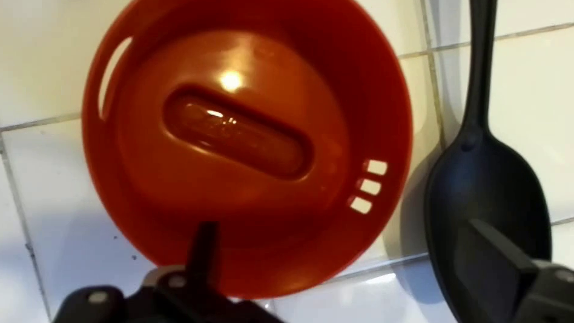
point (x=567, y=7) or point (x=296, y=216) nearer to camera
point (x=296, y=216)
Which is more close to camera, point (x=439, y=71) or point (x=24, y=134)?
point (x=24, y=134)
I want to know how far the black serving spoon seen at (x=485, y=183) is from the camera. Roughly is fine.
238 millimetres
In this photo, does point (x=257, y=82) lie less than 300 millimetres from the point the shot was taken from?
yes
